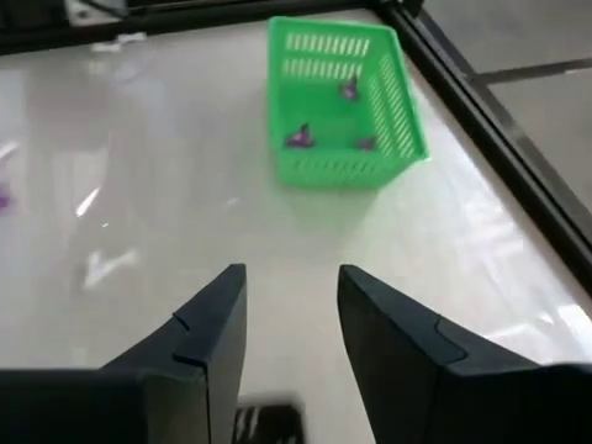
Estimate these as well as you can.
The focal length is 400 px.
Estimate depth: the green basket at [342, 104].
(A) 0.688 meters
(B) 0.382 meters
(B)

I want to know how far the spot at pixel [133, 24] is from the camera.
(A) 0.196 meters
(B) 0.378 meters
(B)

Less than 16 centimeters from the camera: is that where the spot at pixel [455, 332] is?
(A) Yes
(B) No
(A)

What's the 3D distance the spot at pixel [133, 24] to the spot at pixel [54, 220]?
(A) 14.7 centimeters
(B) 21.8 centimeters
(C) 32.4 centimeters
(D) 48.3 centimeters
(B)

